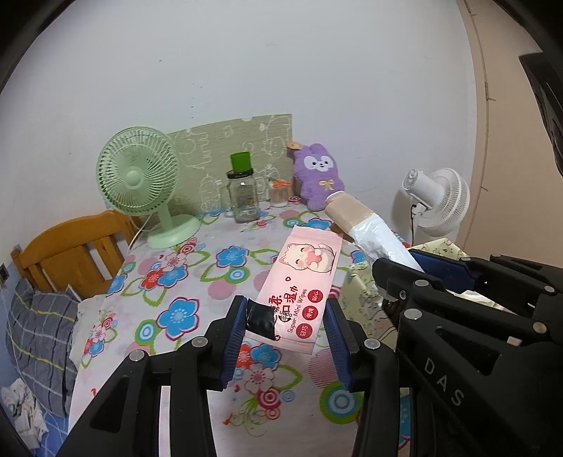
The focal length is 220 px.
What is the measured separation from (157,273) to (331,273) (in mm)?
436

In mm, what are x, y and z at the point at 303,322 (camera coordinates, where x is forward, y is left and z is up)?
(111, -10, -41)

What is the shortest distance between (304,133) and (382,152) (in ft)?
1.071

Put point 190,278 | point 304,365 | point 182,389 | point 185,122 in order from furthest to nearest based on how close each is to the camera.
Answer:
point 185,122 > point 190,278 > point 304,365 > point 182,389

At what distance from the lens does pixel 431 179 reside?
70.6cm

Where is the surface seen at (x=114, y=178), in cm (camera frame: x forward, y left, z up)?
(35.3, 37.4, 15.0)

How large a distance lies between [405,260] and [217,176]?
0.637m

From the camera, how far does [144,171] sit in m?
0.372

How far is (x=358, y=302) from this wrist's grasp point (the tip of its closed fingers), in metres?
0.128

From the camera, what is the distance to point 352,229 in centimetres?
14.4

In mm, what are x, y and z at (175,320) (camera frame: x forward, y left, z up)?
(316, 183, -126)

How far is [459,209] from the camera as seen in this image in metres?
0.565

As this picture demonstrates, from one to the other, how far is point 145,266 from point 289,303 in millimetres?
480

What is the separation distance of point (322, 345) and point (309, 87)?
27.51 inches

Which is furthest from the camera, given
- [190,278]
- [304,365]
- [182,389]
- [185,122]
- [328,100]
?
[328,100]

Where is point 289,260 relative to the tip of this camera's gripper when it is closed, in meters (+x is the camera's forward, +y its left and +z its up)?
(0.008, -0.004, 0.025)

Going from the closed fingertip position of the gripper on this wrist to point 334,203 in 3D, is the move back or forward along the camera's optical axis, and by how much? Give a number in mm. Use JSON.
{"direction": "forward", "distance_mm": 28}

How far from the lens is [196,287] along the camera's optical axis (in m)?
0.384

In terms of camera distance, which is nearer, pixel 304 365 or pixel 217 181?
pixel 304 365

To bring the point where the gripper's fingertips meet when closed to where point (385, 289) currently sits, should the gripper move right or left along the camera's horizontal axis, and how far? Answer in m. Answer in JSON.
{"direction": "right", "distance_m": 0.062}

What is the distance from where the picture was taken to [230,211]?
66.4 centimetres

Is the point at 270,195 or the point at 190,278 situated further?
the point at 270,195

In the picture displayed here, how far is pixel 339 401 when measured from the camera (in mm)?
196

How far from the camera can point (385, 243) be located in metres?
0.131

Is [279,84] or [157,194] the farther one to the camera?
[279,84]

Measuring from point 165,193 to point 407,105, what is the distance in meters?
0.911

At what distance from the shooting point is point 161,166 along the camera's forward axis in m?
0.390
